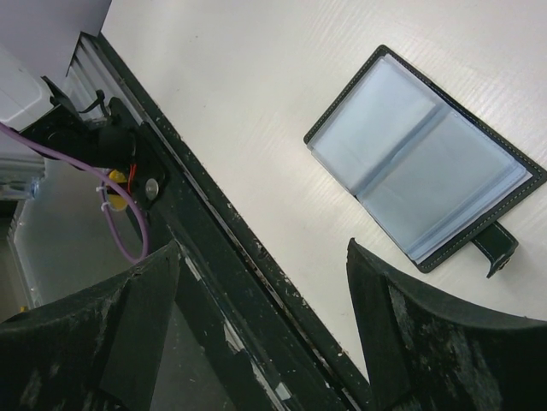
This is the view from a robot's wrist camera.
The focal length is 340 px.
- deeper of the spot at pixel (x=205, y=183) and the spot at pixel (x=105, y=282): spot at pixel (x=205, y=183)
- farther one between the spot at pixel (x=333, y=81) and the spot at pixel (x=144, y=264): spot at pixel (x=333, y=81)
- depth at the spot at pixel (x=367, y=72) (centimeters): 27.6
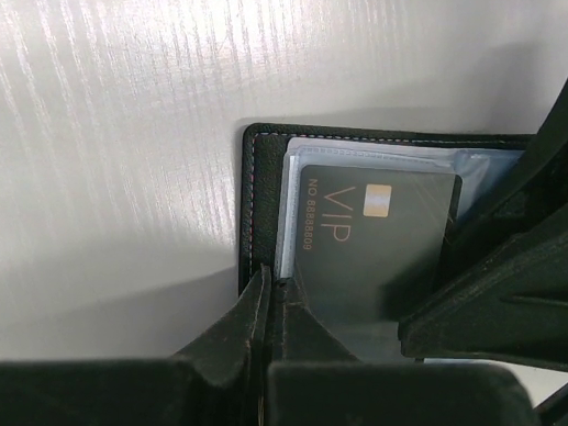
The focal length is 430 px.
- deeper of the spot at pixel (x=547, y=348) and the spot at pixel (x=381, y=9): spot at pixel (x=381, y=9)
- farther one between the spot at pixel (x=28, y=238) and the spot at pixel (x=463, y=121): spot at pixel (x=463, y=121)
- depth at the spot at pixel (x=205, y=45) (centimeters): 12.8
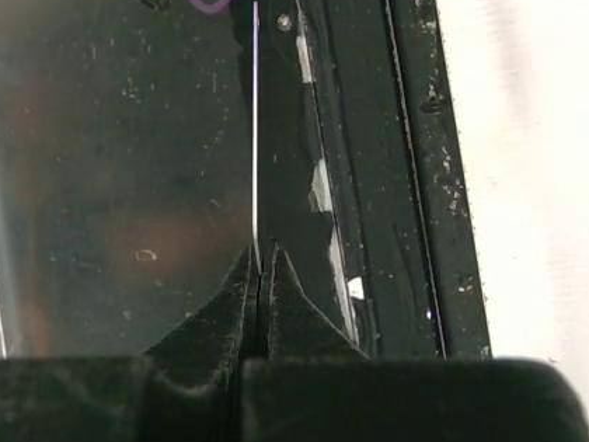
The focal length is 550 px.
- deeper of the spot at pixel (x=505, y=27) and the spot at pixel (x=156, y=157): spot at pixel (x=156, y=157)
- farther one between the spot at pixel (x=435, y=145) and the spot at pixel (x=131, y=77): spot at pixel (x=131, y=77)
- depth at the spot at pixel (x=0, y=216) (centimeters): 62.0
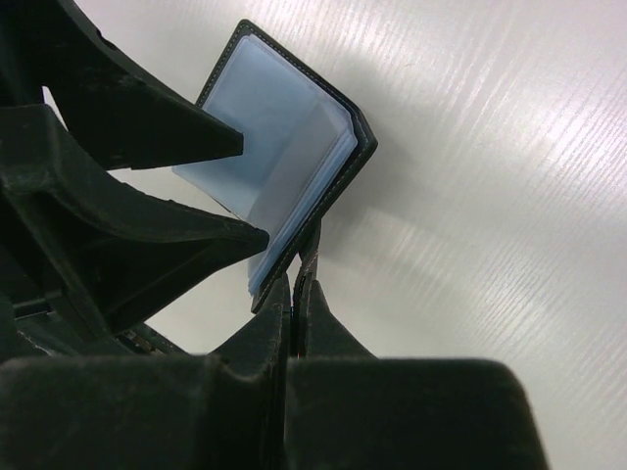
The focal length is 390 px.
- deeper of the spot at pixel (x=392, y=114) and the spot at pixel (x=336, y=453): spot at pixel (x=392, y=114)
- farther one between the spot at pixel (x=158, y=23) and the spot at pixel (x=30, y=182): spot at pixel (x=158, y=23)
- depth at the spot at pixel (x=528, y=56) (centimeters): 18.3
